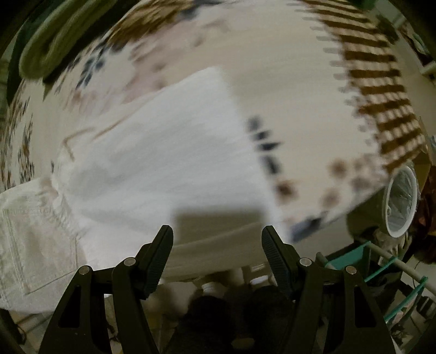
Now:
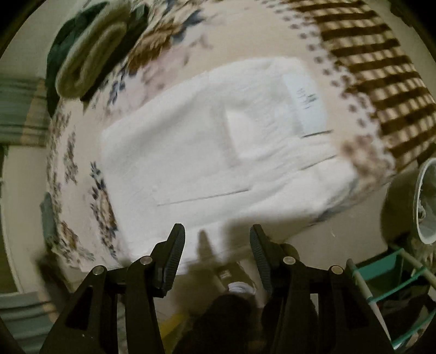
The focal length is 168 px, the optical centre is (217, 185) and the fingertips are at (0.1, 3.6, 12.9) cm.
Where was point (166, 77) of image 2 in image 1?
[168, 57]
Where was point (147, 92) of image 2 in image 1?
[137, 72]
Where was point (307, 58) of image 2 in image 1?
[328, 72]
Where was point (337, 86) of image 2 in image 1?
[350, 105]
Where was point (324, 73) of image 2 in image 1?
[341, 91]
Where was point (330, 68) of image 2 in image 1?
[347, 86]
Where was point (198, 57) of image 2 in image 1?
[215, 40]
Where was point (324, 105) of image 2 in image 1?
[338, 122]
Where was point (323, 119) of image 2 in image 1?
[336, 136]
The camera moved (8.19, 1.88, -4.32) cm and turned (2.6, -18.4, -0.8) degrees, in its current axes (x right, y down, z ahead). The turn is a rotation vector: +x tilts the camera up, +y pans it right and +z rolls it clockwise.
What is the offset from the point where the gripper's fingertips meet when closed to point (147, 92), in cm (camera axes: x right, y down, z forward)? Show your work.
Match in image 1: (137, 72)
Lens distortion: noticeable, but triangulation still works here
Without the rotation = (137, 72) rotated by (-2.6, 18.4, 0.8) degrees = (199, 91)
Disparity in x = 199 − 147 = 52 px
Pixels from centre = 199 − 217 = -18 px
Depth = (focal length × move right − pixels from centre × move ahead) / disparity = (168 × 8.19 − (-18) × (-4.32)) / 52 = (1375.92 − 77.76) / 52 = 1298.16 / 52 = 25.0 cm
Right of the camera ≈ -12.6 cm
Down from the camera ≈ -16.8 cm
Offset = (right, down, depth) − fingertips = (-12.6, -16.8, 25.0) − (0.1, 3.6, 12.9) = (-12.7, -20.4, 12.1) cm
If I closed now, would that point be between the fingertips? no
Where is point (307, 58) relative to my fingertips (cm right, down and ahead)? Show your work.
Match in image 1: (328, 72)
Lens distortion: too large to triangulate
Depth by eye ≈ 14.6 cm
Right of the camera ≈ 11.7 cm
Down from the camera ≈ -16.3 cm
Offset = (right, down, depth) − fingertips = (11.7, -16.3, 14.6) − (0.1, 3.6, 12.9) = (11.6, -19.9, 1.7) cm
If I closed now, would that point be between the fingertips? no
